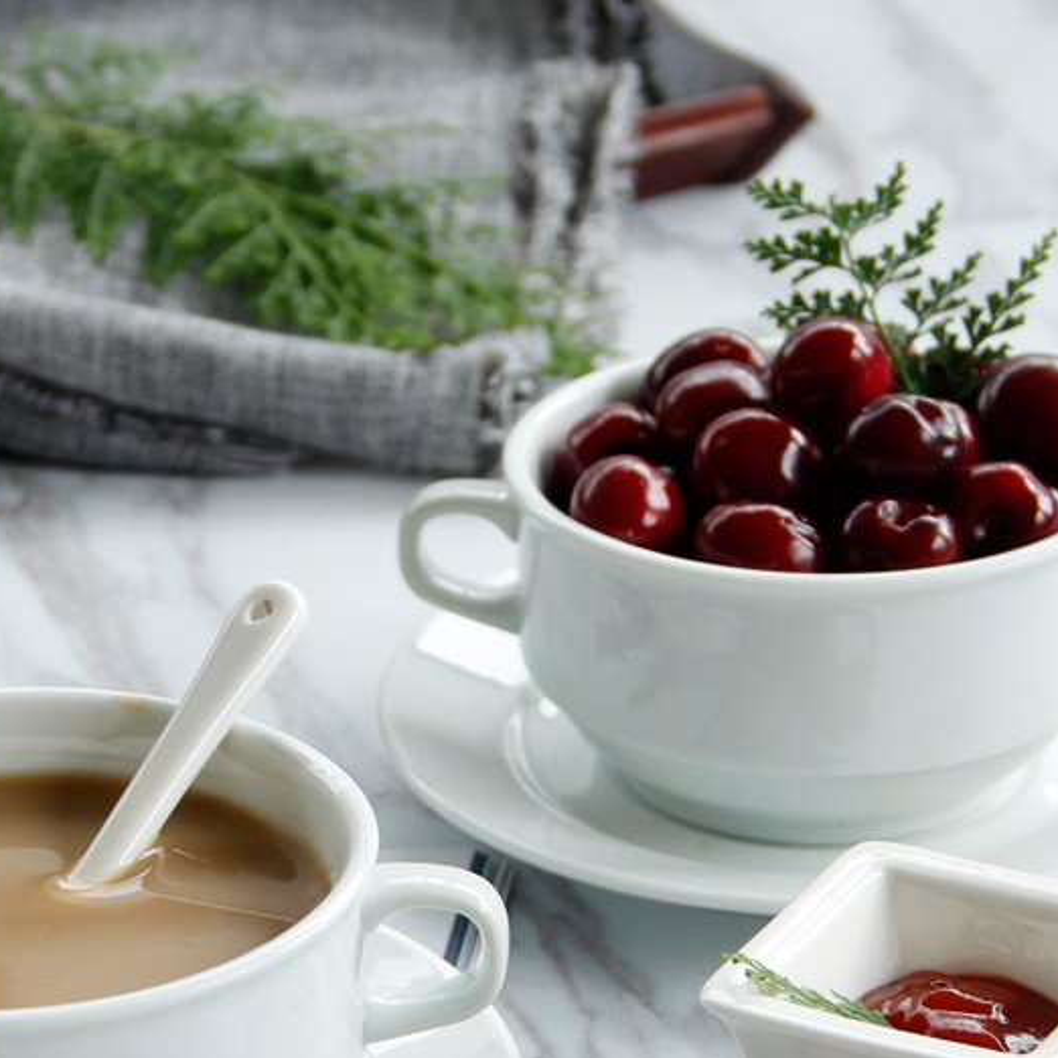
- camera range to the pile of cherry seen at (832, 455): 59 cm
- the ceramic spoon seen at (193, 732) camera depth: 49 cm
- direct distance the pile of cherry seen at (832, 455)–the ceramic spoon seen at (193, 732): 16 cm
